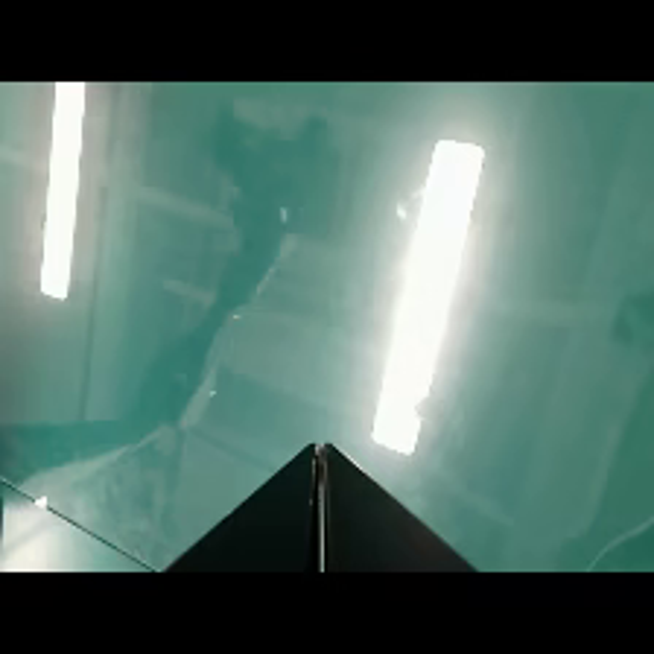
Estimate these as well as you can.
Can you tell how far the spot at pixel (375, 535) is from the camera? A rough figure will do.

The depth is 12 cm.

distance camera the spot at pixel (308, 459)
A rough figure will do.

Estimated at 16 cm.

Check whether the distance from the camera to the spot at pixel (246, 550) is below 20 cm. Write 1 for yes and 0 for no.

1

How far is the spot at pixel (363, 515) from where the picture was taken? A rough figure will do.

Its depth is about 13 cm.

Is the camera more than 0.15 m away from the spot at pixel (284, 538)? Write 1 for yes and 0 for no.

0

